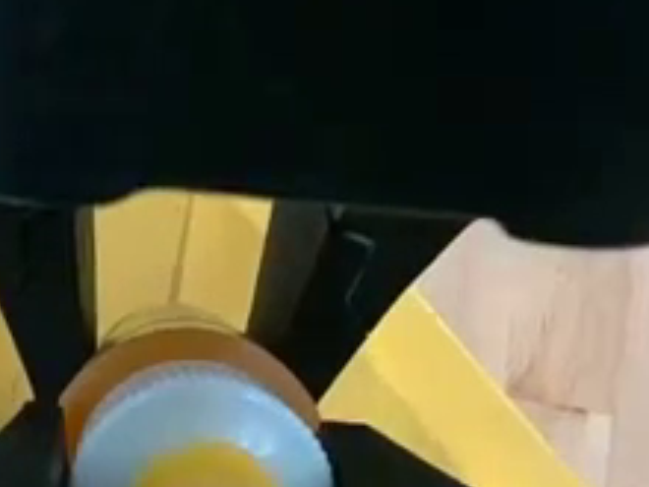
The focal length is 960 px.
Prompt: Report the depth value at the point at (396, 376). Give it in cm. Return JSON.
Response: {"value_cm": 38.4}

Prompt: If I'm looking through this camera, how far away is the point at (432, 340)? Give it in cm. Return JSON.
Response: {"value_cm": 38.9}

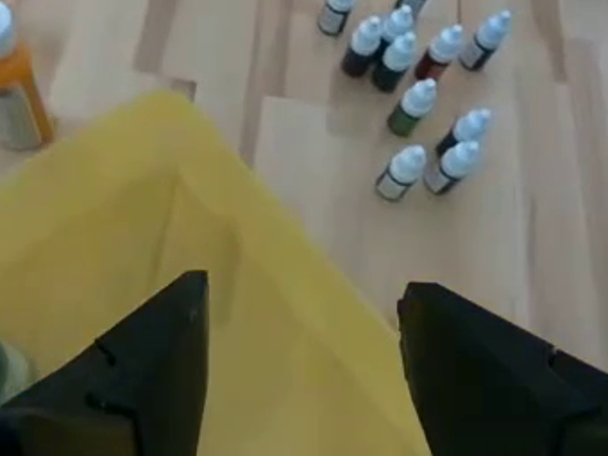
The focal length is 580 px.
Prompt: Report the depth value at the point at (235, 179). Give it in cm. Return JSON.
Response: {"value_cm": 29.1}

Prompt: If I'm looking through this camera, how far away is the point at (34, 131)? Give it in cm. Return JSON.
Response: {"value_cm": 31.4}

